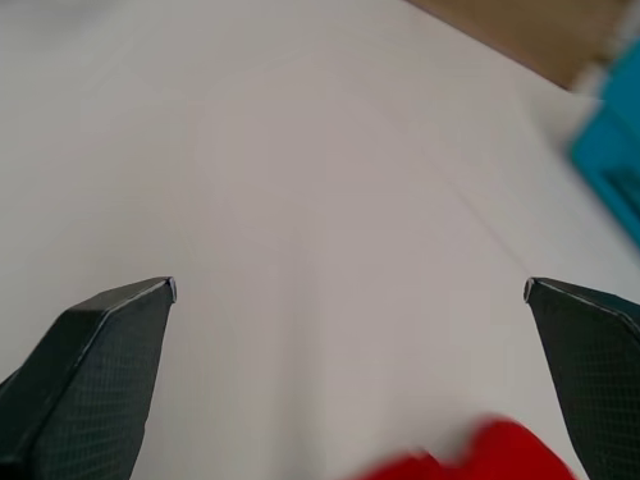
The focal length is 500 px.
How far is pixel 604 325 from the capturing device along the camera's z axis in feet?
0.246

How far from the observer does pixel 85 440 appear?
0.064 m

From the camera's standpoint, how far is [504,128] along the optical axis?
0.373 meters

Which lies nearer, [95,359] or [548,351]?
[95,359]

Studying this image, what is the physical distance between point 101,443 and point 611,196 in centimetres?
36.7

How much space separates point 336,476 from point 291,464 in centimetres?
1.7

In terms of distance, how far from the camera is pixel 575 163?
366 millimetres

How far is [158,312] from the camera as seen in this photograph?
0.310 ft

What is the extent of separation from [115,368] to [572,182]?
34.9 centimetres

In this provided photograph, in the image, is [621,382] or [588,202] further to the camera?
[588,202]

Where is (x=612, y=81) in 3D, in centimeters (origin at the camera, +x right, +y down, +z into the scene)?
(20.7, -11.2, 34.9)

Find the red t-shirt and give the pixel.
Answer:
(487, 479)

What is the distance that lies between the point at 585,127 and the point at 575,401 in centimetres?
34.5

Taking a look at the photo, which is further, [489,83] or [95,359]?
[489,83]

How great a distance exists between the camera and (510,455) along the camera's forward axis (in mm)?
186

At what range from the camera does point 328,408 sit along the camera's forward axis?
0.196 meters

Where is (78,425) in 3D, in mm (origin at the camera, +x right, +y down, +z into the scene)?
(-30, 23, 63)

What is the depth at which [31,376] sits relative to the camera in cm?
6.2
